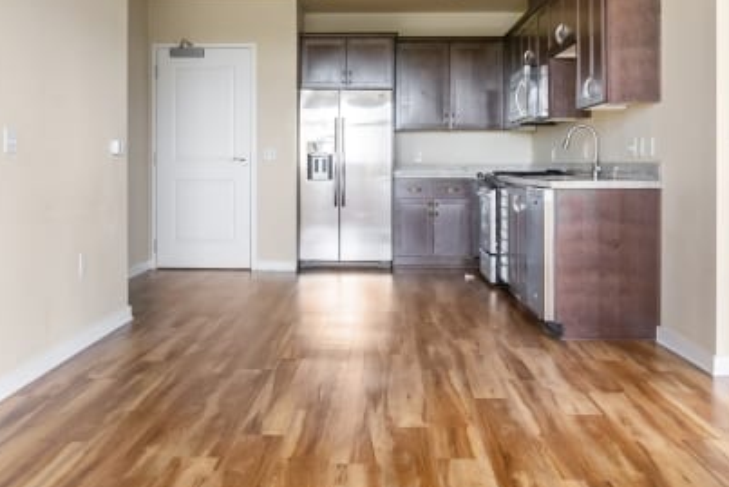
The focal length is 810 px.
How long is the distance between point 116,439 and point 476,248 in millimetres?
5418

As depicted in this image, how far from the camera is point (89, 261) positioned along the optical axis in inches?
181

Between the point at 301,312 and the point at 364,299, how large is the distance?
2.31ft

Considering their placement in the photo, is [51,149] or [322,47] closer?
[51,149]

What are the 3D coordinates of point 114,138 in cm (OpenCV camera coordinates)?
(-149, -65, 493)

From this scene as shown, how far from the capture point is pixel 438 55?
8106 millimetres

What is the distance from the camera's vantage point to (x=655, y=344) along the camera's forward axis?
4582 mm

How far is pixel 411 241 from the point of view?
26.6 feet

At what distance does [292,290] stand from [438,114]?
2600mm

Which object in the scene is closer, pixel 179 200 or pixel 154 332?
pixel 154 332

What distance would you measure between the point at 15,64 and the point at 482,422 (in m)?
2.53

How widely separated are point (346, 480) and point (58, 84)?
2588 mm

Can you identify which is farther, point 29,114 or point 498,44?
point 498,44

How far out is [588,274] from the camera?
4664mm

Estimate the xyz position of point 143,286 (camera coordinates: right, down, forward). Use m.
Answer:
(-1.81, 0.33, 6.87)

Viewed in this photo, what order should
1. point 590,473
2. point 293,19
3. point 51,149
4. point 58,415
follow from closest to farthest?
point 590,473 < point 58,415 < point 51,149 < point 293,19

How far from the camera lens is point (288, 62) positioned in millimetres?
7654

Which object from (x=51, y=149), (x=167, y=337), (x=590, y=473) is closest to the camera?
(x=590, y=473)

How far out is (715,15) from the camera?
374 centimetres

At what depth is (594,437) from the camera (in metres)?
3.01

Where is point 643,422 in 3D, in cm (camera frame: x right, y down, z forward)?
(109, 68, 319)

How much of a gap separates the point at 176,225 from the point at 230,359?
12.8ft

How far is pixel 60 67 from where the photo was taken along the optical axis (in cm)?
411
